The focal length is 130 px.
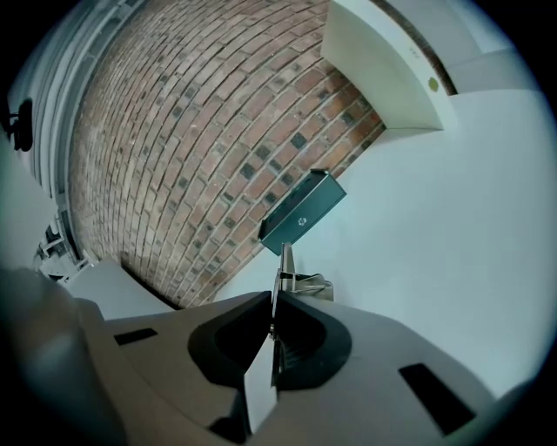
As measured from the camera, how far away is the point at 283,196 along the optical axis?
447 mm

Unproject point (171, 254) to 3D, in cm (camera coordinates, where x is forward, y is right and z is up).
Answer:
(56.3, -53.3, -15.3)

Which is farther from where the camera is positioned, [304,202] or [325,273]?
[304,202]

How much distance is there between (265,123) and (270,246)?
14.90 inches

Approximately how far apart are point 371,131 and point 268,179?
40.3cm

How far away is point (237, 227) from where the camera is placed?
0.498m

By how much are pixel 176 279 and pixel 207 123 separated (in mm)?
808

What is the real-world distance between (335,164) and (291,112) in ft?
0.714

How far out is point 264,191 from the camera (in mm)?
441

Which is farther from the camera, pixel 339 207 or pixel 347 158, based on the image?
pixel 347 158

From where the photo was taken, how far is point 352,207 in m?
0.246

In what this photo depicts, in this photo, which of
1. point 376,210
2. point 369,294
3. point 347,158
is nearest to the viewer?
point 369,294

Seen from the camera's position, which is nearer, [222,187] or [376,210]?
[376,210]

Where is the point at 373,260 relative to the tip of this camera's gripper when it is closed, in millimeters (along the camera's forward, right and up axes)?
(39, 135, 7)

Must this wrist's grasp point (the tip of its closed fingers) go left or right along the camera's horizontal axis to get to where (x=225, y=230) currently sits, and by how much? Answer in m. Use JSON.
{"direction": "left", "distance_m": 0.193}

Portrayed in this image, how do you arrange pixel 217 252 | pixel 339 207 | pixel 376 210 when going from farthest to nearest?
1. pixel 217 252
2. pixel 339 207
3. pixel 376 210

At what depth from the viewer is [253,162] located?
1.320 ft

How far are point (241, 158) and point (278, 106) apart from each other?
0.203 meters

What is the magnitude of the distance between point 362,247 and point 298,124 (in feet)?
1.298

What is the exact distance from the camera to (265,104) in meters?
0.325

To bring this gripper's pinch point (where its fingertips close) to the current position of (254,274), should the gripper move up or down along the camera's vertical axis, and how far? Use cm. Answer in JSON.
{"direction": "down", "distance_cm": 11.7}

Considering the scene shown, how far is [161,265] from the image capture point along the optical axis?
0.599 meters

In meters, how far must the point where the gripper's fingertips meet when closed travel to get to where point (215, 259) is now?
0.541

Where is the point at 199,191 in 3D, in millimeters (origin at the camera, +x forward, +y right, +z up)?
(440, -282, 125)

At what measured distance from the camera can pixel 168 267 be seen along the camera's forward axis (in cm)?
60.2

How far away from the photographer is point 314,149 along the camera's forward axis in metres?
0.381

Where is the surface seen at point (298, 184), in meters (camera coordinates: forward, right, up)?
(0.423, 0.076, 0.136)
